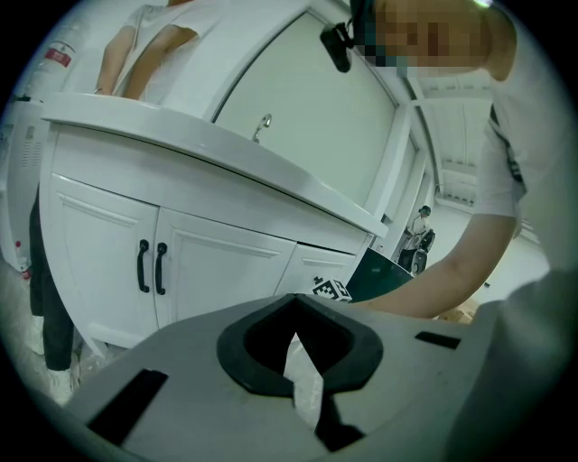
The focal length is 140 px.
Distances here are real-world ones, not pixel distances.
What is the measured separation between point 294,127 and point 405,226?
2.162 m

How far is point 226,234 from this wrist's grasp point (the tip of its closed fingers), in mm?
191

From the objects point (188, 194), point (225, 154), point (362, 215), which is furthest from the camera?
point (362, 215)

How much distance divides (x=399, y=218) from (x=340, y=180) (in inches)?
60.95

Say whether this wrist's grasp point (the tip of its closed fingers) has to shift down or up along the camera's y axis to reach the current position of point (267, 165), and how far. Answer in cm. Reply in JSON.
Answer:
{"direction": "up", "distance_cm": 15.3}

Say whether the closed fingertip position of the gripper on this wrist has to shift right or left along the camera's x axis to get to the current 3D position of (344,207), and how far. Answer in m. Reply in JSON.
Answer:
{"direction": "right", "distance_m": 0.117}

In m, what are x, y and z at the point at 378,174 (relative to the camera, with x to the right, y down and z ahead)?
(0.971, -0.614, 1.315)

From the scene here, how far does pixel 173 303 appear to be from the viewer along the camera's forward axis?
22.7 cm

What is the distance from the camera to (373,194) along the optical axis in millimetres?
1340

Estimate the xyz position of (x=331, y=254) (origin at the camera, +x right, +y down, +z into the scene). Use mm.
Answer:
(124, 76, 408)

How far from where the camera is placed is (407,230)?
191.5cm

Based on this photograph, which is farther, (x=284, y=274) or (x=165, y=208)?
(x=284, y=274)

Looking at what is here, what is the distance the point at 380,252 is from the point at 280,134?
199.3cm

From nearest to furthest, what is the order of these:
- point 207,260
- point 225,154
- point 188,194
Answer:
point 225,154 → point 188,194 → point 207,260

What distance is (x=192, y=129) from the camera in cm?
13.4

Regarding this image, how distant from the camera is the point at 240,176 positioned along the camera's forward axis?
216 mm

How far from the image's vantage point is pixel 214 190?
0.673 feet

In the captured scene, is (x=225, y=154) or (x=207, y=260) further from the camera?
(x=207, y=260)

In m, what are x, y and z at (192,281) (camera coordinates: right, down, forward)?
(-0.204, 0.107, 0.236)

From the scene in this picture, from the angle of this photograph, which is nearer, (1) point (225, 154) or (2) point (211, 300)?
(1) point (225, 154)

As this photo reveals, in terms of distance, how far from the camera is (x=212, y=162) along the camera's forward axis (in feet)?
0.590

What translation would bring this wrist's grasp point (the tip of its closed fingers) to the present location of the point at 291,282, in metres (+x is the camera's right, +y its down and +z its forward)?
(-0.010, 0.098, 0.261)

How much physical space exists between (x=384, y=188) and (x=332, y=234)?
1319 millimetres

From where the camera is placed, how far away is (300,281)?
388 millimetres

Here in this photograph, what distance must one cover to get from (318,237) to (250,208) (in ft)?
0.631

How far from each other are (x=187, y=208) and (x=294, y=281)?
12.38 inches

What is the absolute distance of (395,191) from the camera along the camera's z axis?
5.520ft
